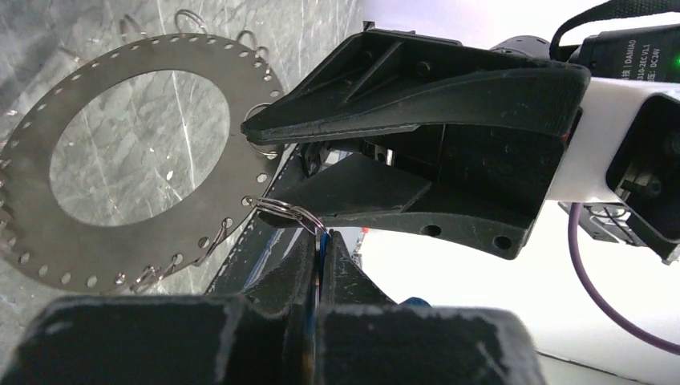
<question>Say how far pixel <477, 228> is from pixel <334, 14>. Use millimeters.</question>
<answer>Looks like 478 millimeters.</answer>
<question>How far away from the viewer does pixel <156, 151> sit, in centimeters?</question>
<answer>26.7 centimeters.</answer>
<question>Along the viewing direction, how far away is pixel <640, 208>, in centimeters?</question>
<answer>I'd say 13.3 centimeters.</answer>
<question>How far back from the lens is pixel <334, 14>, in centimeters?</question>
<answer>I'd say 53.1 centimeters.</answer>
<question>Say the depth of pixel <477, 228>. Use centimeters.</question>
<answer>Approximately 16.0 centimeters.</answer>
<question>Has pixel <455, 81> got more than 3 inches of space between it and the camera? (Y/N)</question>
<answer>Y</answer>
